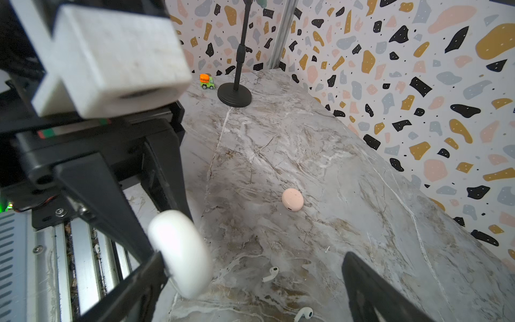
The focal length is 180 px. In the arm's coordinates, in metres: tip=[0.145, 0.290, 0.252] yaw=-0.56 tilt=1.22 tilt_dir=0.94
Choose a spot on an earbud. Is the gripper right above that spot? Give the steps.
Earbud: at (306, 311)
Going straight down, the gripper lands at: (220, 310)
Offset right in the image ~ 0.135 m
Offset up in the image ~ 0.000 m
Image right, in the arm's axes = (cos(yaw), sin(yaw)) = (cos(-0.56), sin(-0.56)) = (0.847, -0.531)
Image up, in the arm's axes = (-sin(yaw), cos(yaw)) = (0.531, 0.847)
Move = offset right * image right + offset up * image up = 0.135 * (0.847, -0.531) + 0.000 * (0.531, 0.847) = (0.114, -0.072) m
New position = tip + move = (0.145, 0.290) + (0.114, -0.072) = (0.259, 0.218) m
Length of the move = sqrt(0.114**2 + (-0.072)**2) = 0.135 m
Lined up (within 0.02 m)? 0.135 >= 0.02, so no
